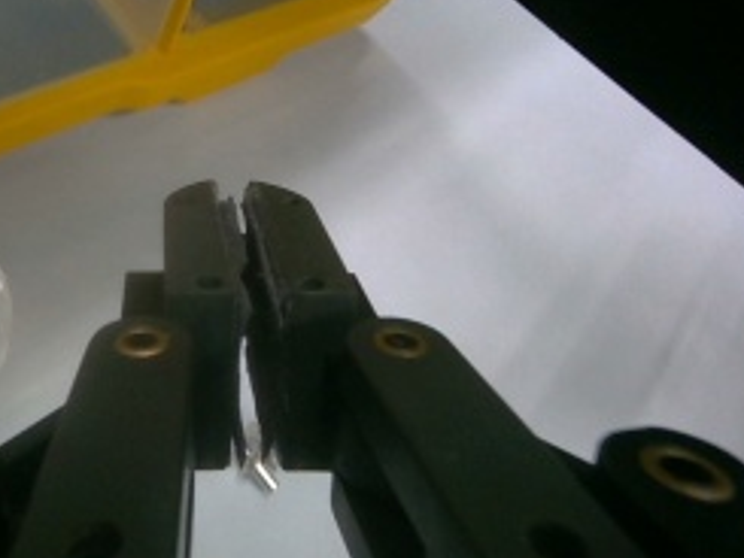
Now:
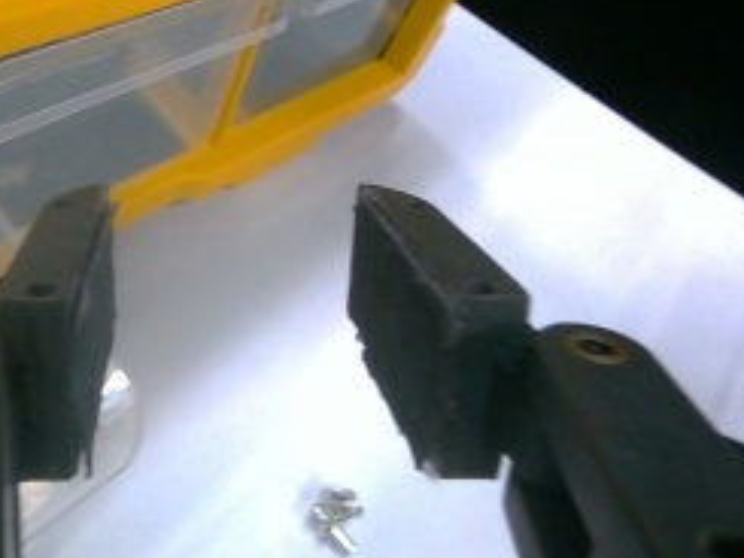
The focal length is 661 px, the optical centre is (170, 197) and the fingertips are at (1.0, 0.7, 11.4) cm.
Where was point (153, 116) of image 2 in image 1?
[92, 7]
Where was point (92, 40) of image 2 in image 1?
out of view
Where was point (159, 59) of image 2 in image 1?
out of view
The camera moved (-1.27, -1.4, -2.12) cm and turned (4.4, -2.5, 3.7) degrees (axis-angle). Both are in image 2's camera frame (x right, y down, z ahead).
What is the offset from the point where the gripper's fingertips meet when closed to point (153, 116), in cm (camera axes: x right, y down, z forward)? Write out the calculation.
In image 1: (92, 7)
Lens distortion: small
Corrected for the turn = (92, 7) rotated by (-4.4, 2.5, -3.7) degrees = (112, 66)
Shift in y = 66 - 116 = -50 px
Pixels from centre = 66 - 197 = -131 px
Depth = (focal length * move down - pixels from centre * move ahead) / shift = (661 * (-1.4) - (-131) * (-2.12)) / (-50) = (-925.4 - 277.72) / (-50) = -1203.12 / (-50) = 24.1 cm
Right of the camera = (x - centre x) * depth / focal length = (153 - 170) * 24.1 / 661 = -0.6 cm
Down from the camera = (y - centre y) * depth / focal length = (116 - 197) * 24.1 / 661 = -3.0 cm
Offset = (right, down, depth) - fingertips = (-0.6, -3.0, 24.1) - (1.0, 0.7, 11.4) = (-1.6, -3.7, 12.7) cm
Between the fingers? no
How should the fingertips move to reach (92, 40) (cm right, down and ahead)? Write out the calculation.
In image 1: out of view, so can't triangulate
Depth by eye: about 16.8 cm
Right of the camera = (x - centre x) * depth / focal length = (92 - 170) * 16.8 / 661 = -2.0 cm
Down from the camera = (y - centre y) * depth / focal length = (40 - 197) * 16.8 / 661 = -4.0 cm
Offset = (right, down, depth) - fingertips = (-2.0, -4.0, 16.8) - (1.0, 0.7, 11.4) = (-3.0, -4.7, 5.4) cm
Between the fingers? no
